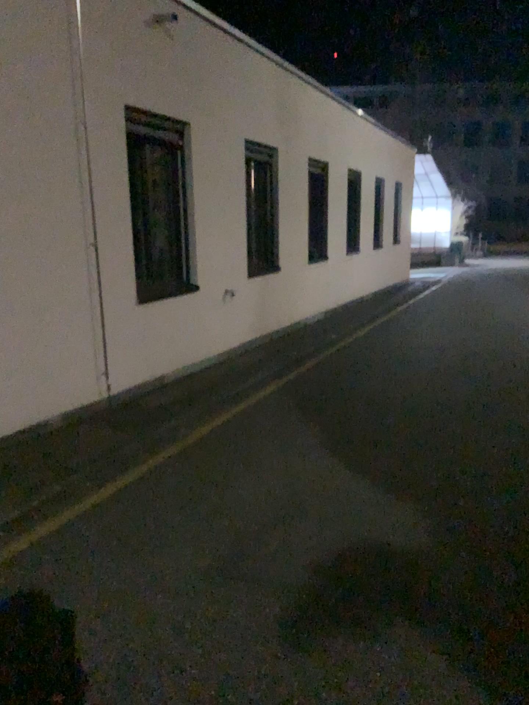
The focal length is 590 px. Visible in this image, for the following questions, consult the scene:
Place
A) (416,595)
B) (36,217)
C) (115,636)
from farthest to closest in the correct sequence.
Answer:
1. (36,217)
2. (416,595)
3. (115,636)

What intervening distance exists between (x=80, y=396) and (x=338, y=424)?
2111 mm

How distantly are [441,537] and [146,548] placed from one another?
1.47 meters

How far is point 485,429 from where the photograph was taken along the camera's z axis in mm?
4406

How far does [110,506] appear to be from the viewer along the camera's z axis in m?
3.39

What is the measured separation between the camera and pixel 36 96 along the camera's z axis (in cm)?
411

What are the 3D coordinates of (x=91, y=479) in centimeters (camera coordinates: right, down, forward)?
(-110, 86, 376)

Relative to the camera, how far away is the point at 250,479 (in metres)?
3.75

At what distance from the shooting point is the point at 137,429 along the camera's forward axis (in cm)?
465

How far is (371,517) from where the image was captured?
3.17 metres

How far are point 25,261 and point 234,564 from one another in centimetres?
264

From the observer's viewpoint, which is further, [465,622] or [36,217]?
[36,217]

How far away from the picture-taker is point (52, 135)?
169 inches

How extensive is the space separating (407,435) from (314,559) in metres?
1.85

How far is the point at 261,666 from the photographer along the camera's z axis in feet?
6.84

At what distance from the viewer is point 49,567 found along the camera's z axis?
9.09 ft

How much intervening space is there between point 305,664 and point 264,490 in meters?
1.51

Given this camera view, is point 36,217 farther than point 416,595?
Yes

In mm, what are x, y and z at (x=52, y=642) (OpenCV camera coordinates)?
(-805, 1133, 2246)

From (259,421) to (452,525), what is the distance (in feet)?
6.99

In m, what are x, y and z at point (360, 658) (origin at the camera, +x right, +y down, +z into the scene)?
(0.35, 1.12, 2.10)

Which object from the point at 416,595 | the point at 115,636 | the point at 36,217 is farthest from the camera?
the point at 36,217
